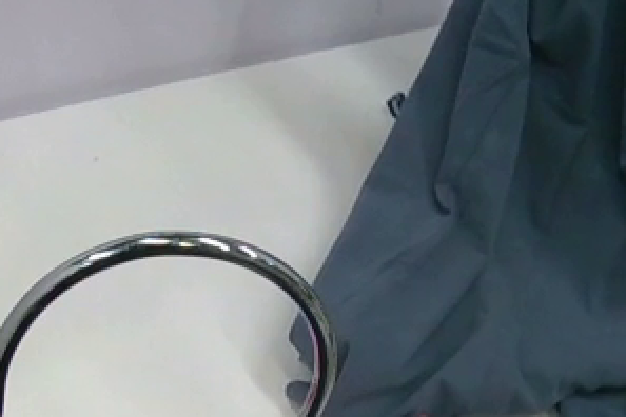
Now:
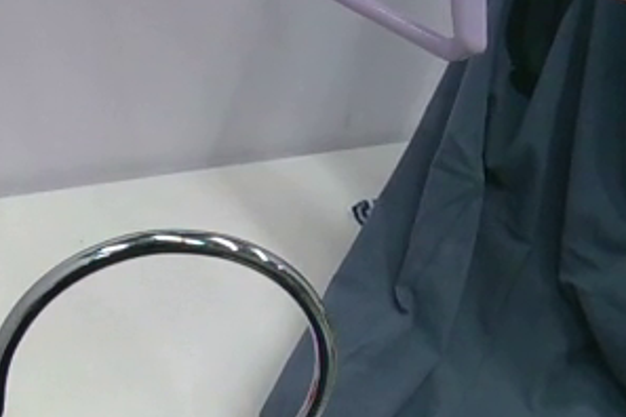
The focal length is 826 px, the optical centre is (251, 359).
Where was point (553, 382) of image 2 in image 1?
[614, 280]
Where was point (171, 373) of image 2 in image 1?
[196, 295]
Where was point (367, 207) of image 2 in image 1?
[403, 99]
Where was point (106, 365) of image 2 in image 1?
[126, 290]
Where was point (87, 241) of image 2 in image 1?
[101, 158]
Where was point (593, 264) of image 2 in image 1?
out of view
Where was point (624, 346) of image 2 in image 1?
out of view
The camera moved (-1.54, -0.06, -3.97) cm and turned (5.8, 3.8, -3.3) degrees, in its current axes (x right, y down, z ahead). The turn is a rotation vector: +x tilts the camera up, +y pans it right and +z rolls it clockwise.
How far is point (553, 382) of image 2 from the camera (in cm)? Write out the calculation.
Match in image 1: (614, 280)
Lens distortion: small
With the camera's turn undone = (614, 280) rotated by (-5.8, -3.8, 3.3) degrees = (551, 384)
Shift in x = 551 - 553 = -2 px, too small to triangulate
Estimated depth ~ 55.8 cm
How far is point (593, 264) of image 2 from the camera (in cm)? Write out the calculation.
Match in image 1: out of view, so can't triangulate
Estimated depth ~ 54.8 cm
